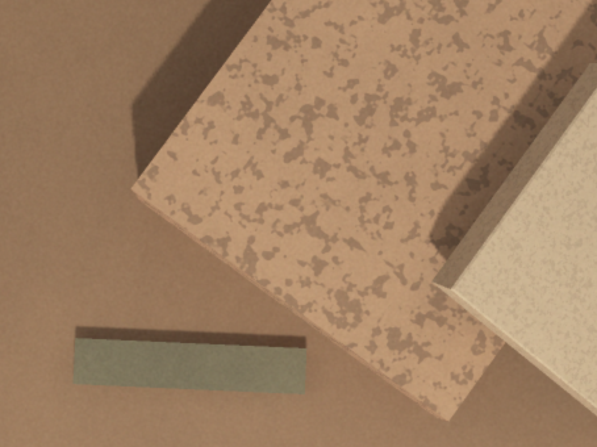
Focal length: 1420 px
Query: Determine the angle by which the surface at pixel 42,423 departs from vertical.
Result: 90 deg
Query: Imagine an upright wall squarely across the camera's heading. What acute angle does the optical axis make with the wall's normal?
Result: 84 deg
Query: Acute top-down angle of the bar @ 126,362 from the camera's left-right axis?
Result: 2 deg
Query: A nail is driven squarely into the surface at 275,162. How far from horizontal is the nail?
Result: 90 deg
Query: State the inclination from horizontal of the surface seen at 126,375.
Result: 0 deg
